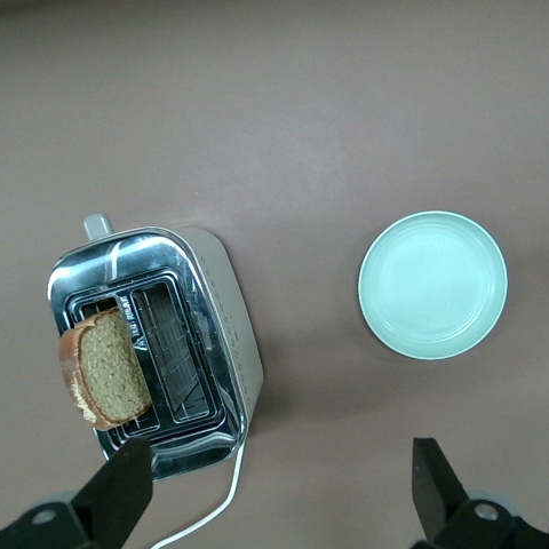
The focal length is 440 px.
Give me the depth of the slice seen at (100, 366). around 404 millimetres
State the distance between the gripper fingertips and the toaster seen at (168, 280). around 293 millimetres
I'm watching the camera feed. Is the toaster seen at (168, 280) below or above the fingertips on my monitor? above
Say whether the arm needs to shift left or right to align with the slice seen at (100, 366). left
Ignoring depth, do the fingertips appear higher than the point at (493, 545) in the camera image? yes
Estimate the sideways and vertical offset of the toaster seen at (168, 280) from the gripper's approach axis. 126 millimetres to the left and 38 millimetres up
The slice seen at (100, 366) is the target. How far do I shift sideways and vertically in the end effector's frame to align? 184 millimetres to the left and 39 millimetres down
